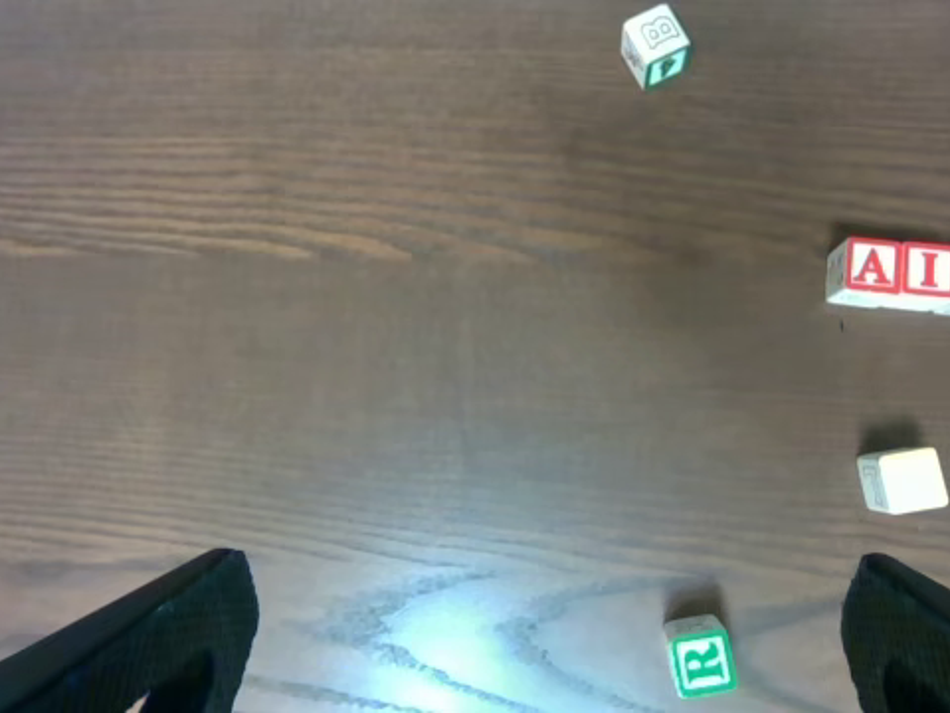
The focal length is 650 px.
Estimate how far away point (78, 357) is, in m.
0.397
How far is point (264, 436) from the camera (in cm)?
38.3
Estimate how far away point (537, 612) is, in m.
0.358
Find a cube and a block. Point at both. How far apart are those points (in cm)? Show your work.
Cube: pixel (703, 664), depth ≈ 31.7 cm
Block: pixel (901, 474), depth ≈ 32.8 cm
Difference in the image plane ≈ 13.9 cm
Depth difference = 32.8 - 31.7 = 1.1 cm
Distance = √(difference in the image plane² + depth difference²) = √(13.9² + 1.1²) = 13.9 cm
